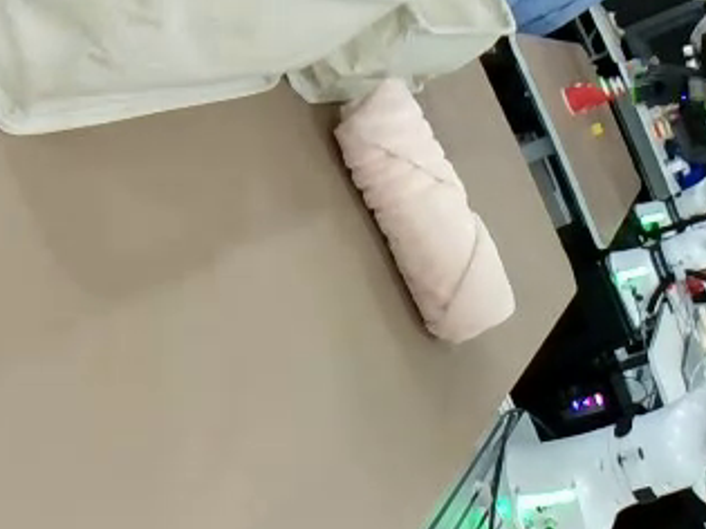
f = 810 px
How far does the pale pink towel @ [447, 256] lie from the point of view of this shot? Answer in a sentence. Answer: The pale pink towel @ [447, 256] is at a depth of 24.8 inches.
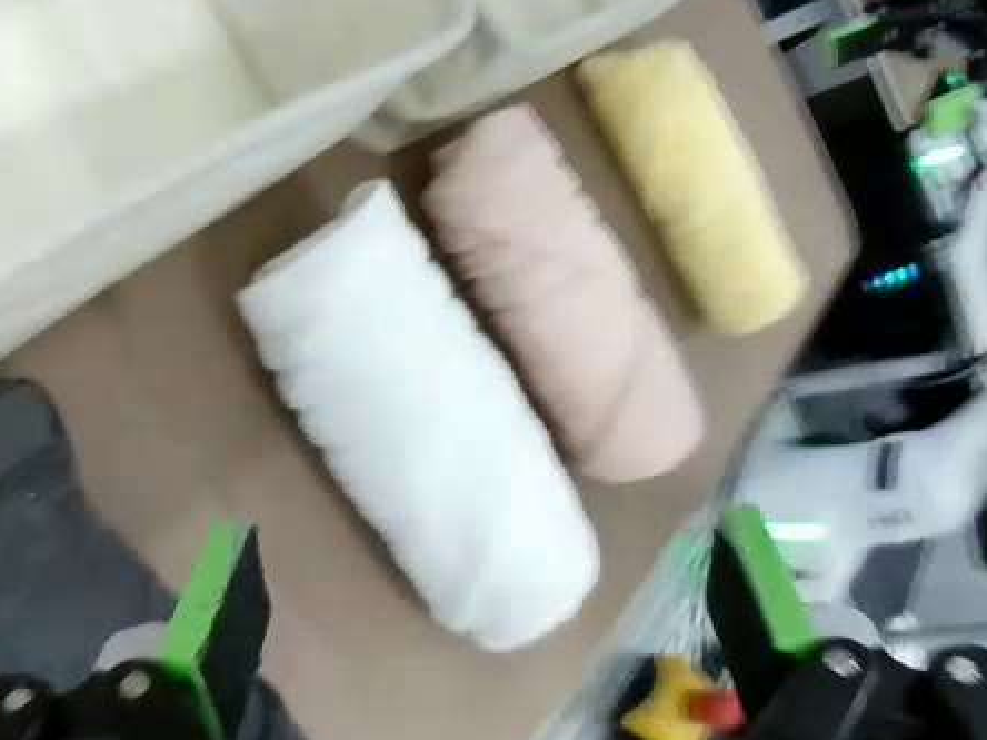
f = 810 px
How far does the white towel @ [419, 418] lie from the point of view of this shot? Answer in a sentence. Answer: The white towel @ [419, 418] is at a depth of 12.8 inches.
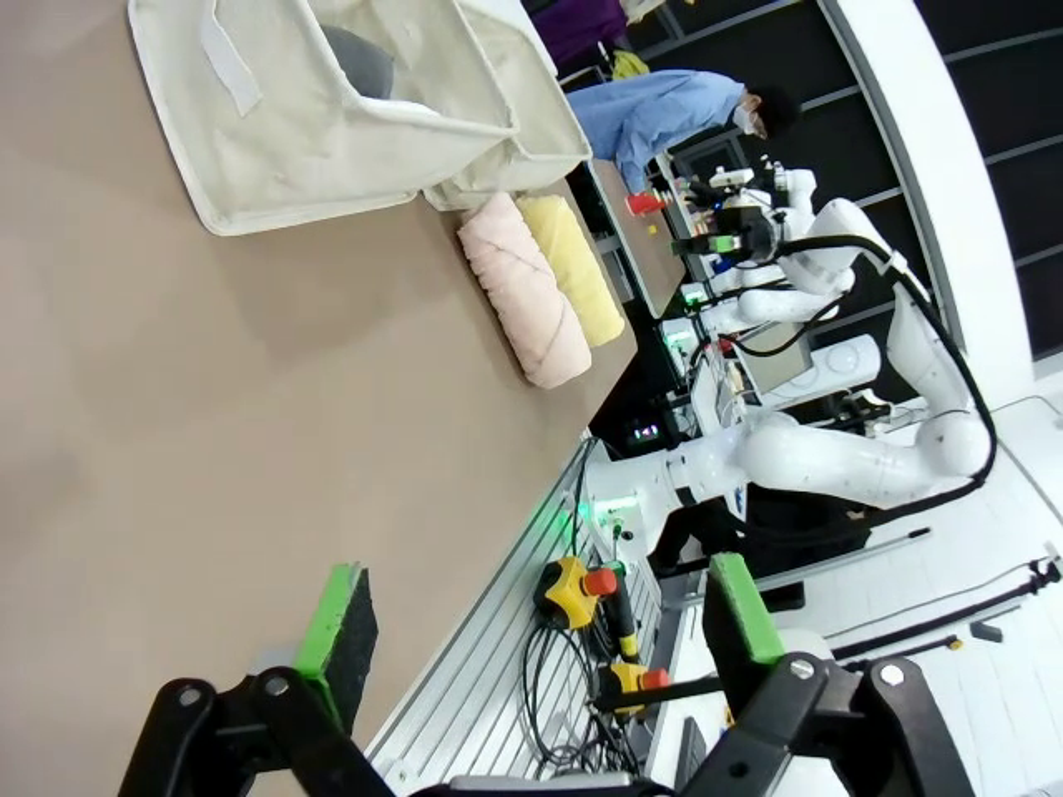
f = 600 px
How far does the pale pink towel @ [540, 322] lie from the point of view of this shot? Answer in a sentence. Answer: The pale pink towel @ [540, 322] is at a depth of 24.8 inches.
